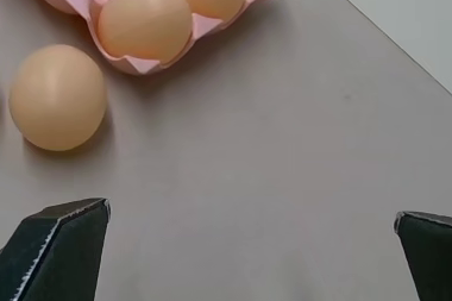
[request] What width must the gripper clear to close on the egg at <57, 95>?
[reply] 39 mm wide.
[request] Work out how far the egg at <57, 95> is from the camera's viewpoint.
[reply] Roughly 187 mm.
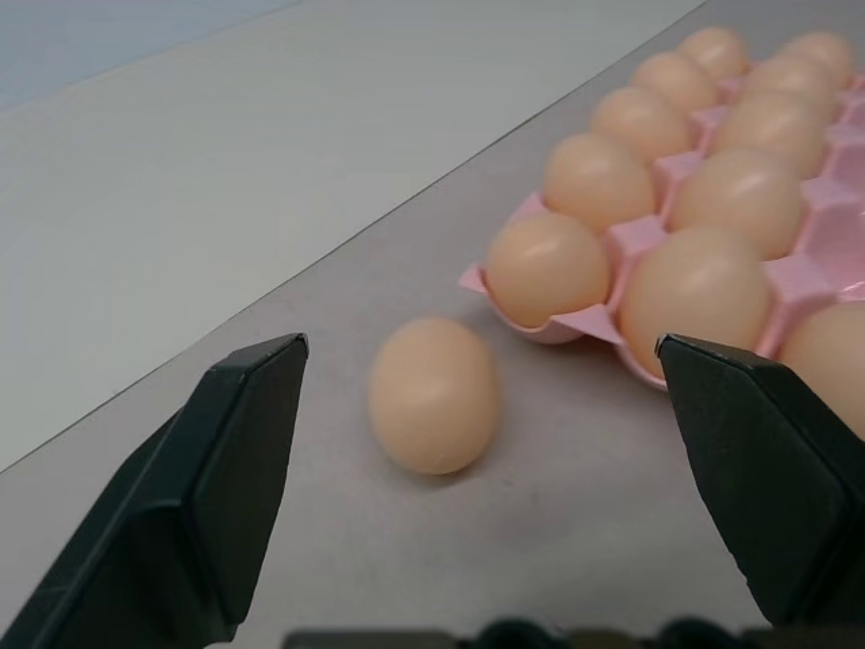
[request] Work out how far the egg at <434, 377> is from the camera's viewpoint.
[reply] Roughly 145 mm.
